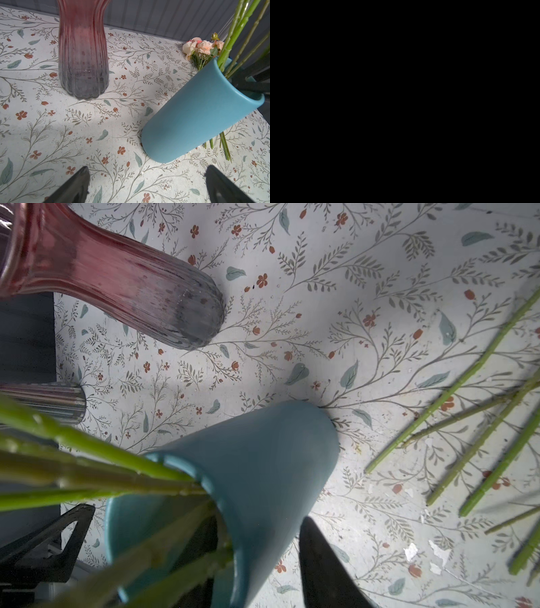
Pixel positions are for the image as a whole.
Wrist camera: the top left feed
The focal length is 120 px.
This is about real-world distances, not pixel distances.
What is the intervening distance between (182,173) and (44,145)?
0.925ft

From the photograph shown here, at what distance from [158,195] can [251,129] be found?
0.45 meters

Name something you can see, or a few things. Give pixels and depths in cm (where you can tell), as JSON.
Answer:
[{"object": "blue vase", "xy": [199, 116], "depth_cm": 14.0}, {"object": "empty pink glass vase", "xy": [82, 50]}]

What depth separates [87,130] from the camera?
0.867 ft

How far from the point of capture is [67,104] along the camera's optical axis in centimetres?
28.2

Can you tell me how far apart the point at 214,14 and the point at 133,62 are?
524mm

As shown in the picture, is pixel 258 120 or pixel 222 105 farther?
pixel 258 120

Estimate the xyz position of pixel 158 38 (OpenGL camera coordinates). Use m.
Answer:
(0.109, 0.270, -0.554)

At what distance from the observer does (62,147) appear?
238mm

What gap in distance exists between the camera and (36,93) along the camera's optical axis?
0.28 metres

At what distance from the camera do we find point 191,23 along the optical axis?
1.948 ft

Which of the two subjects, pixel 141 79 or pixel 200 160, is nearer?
pixel 200 160

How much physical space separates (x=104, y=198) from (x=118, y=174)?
39 mm

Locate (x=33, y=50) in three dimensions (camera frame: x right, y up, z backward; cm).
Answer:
(-24.9, 11.9, -33.3)

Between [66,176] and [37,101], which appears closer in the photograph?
[66,176]

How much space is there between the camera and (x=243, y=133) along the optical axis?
39.3 centimetres

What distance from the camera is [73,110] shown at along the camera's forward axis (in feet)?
0.92

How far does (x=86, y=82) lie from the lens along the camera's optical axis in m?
0.25
